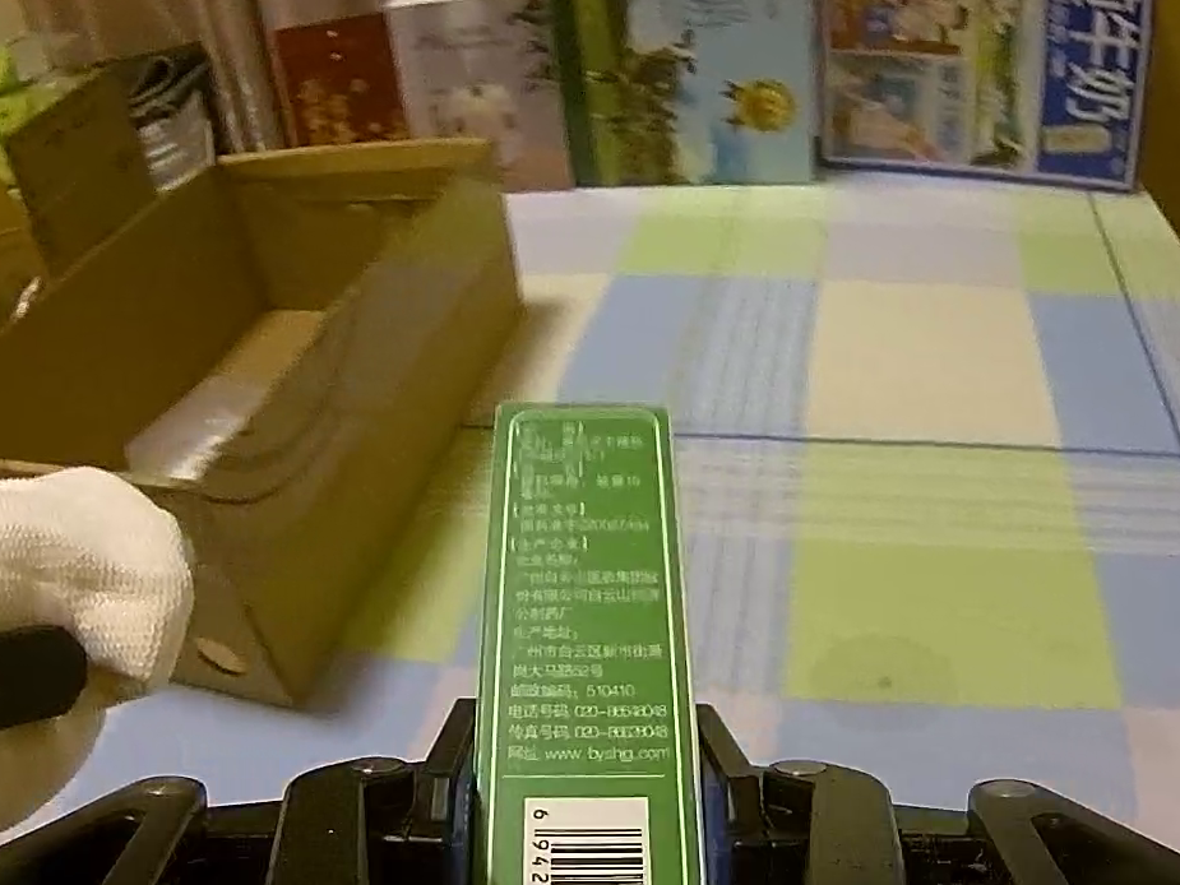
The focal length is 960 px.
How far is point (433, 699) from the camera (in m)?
0.403
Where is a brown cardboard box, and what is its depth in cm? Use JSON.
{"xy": [333, 452], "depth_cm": 41.2}
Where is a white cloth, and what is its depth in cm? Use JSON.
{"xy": [72, 550], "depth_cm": 18.5}
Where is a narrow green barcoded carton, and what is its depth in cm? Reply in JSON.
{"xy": [588, 877], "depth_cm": 10.2}
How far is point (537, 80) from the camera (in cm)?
72.9
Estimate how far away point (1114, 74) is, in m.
0.636
